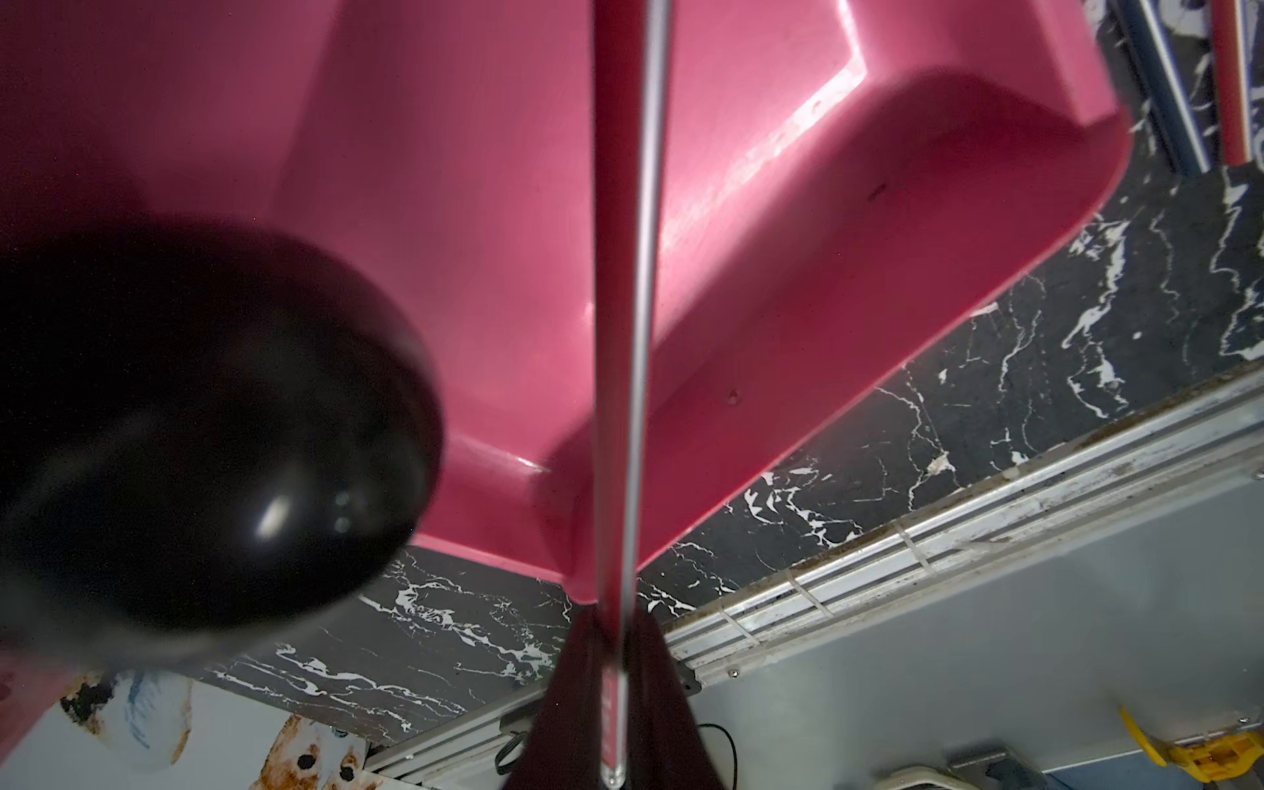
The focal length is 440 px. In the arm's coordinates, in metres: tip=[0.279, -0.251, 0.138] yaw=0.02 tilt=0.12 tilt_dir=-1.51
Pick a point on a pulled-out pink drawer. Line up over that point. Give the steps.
Pulled-out pink drawer: at (897, 143)
Going straight down, the gripper lands at: (617, 335)
Error right in the image ≈ 0.084 m
Error up in the image ≈ 0.078 m
Image right, in the arm's axes = (cos(yaw), sin(yaw)) = (cos(0.02), sin(0.02)) = (1.000, 0.020)
Image up, in the arm's axes = (-sin(yaw), cos(yaw)) = (-0.020, 1.000)
Move = error right * image right + error up * image up = 0.084 * (1.000, 0.020) + 0.078 * (-0.020, 1.000) = (0.082, 0.080) m
New position = tip + move = (0.279, -0.251) + (0.082, 0.080) = (0.361, -0.171) m
Length of the move = sqrt(0.082^2 + 0.080^2) = 0.115 m
Lined up already (within 0.02 m)? 0.115 >= 0.02, so no
